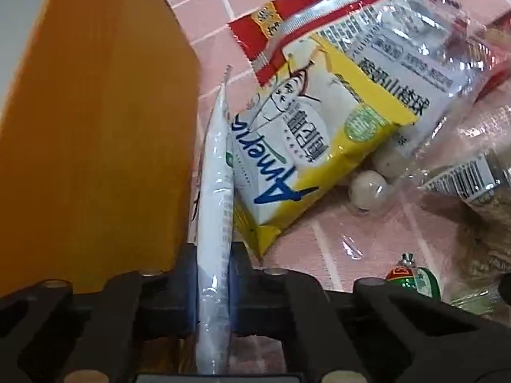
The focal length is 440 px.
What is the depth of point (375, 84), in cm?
15.8
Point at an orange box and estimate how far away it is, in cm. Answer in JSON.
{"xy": [73, 133], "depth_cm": 13.1}
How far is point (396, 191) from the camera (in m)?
0.161
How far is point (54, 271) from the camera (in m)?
0.111
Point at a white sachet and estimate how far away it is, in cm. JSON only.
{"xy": [218, 180], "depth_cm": 14.5}
